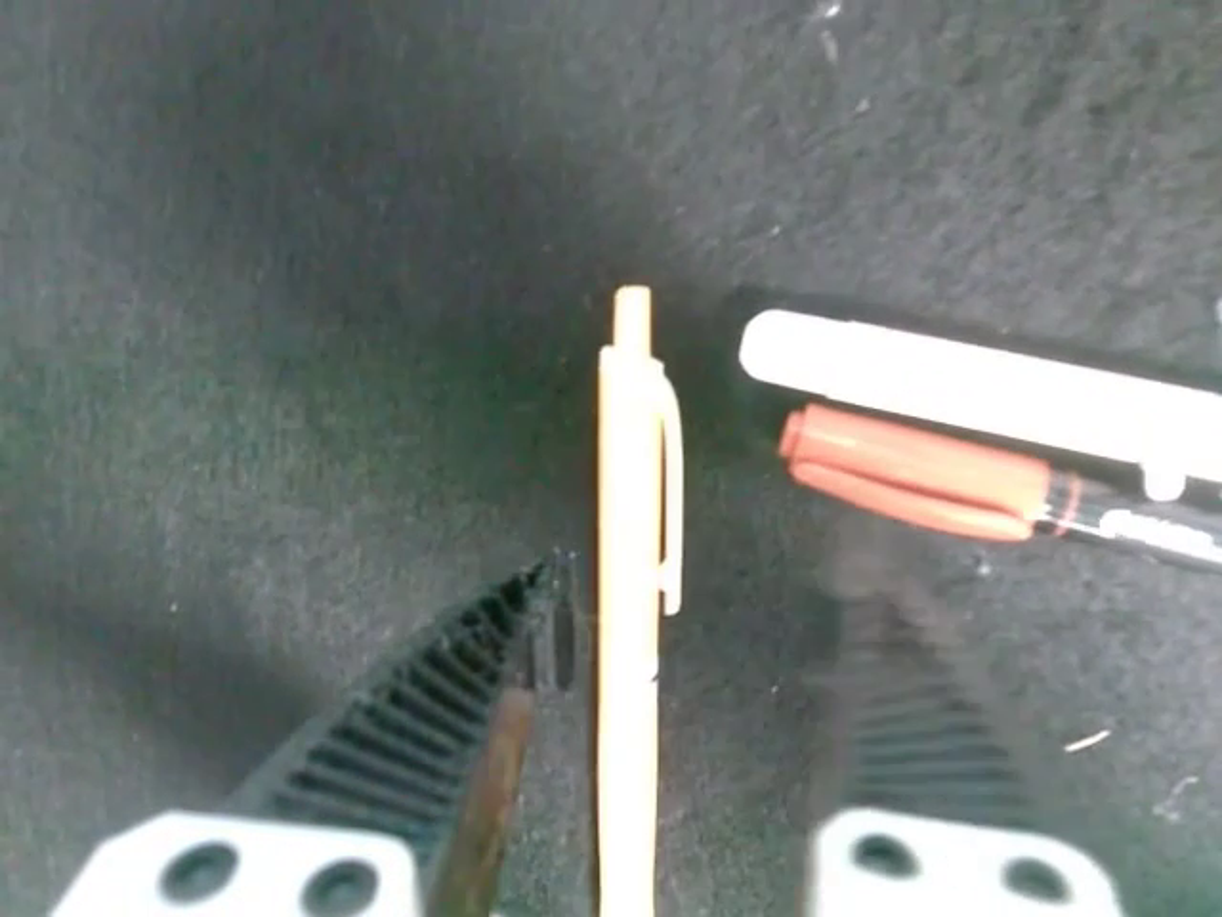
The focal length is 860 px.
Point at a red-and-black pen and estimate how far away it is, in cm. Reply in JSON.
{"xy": [913, 476], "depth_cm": 14.5}
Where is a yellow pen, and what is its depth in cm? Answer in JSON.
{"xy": [638, 405], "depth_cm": 14.9}
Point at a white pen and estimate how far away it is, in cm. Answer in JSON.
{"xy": [1152, 425], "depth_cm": 13.5}
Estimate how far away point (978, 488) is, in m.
0.14
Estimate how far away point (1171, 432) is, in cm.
13.4
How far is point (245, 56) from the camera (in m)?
0.16
